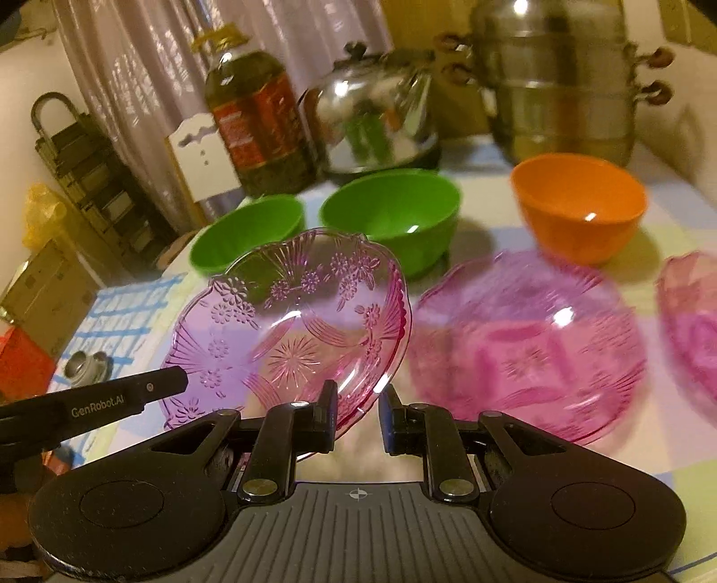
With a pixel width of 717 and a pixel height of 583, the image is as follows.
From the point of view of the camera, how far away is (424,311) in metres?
0.26

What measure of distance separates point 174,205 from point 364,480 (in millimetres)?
2245

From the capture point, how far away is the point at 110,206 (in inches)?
64.66

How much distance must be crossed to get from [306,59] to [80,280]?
1535 mm

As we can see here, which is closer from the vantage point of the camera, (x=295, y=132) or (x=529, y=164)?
(x=529, y=164)

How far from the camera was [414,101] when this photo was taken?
0.40m

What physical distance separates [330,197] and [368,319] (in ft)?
0.72

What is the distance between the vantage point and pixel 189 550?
37mm

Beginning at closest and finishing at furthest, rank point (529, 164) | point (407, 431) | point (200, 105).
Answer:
point (407, 431) → point (529, 164) → point (200, 105)

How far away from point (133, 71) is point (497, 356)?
84.58 inches

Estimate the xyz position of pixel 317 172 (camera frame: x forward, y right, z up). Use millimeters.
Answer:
(615, -78, 269)

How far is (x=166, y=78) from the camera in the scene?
1247mm

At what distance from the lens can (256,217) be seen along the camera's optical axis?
0.43 metres

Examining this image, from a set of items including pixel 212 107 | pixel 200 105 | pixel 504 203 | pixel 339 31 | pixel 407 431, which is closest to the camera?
pixel 407 431

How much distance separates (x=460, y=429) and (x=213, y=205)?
2063 millimetres

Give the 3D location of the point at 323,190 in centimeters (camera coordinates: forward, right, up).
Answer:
(57.1, -6.0, 21.3)

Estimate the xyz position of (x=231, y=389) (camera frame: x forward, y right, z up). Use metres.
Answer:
(0.201, -0.081, -0.051)

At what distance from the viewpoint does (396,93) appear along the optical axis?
1.412 ft

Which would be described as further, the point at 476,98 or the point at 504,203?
the point at 476,98

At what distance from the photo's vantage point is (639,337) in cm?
17.4

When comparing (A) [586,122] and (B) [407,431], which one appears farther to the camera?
(A) [586,122]

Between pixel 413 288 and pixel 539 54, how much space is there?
355 millimetres

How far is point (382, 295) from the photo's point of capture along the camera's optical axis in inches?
7.08
